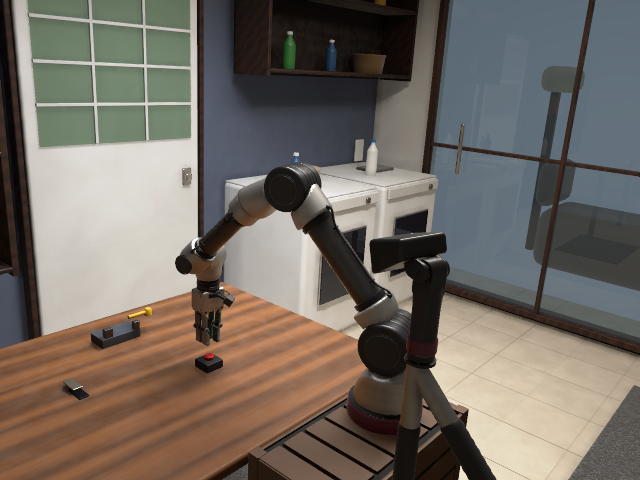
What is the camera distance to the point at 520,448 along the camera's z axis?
268.1 centimetres

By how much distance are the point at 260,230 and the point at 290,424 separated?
2.151m

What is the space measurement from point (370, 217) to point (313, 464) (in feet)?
8.526

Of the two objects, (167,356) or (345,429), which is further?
(167,356)

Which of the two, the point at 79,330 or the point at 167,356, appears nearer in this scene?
the point at 167,356

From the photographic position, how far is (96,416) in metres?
1.404

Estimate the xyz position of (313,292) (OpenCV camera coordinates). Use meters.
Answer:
(-0.039, 0.313, 3.431)

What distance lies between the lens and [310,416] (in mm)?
1465

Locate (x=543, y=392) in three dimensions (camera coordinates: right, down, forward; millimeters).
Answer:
(1234, 842, 3174)

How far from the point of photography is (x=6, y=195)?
2.394 meters

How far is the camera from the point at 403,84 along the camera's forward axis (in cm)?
445.8

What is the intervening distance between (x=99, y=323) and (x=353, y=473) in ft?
3.563

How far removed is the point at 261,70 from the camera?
3.263 metres

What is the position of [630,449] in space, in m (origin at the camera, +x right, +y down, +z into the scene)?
(1.445, 0.975, 2.676)

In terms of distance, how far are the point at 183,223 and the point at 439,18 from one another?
233.2 cm

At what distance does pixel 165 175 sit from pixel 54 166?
2.048 ft

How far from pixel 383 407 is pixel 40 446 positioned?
2.535 ft

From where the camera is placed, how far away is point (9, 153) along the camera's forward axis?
263.0cm

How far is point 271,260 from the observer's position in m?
3.472

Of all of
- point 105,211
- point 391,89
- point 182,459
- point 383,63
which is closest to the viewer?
point 182,459

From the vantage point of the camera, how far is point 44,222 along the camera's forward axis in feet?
9.032

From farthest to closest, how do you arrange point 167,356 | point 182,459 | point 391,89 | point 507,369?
point 391,89 > point 507,369 > point 167,356 > point 182,459

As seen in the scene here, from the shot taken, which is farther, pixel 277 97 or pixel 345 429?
pixel 277 97
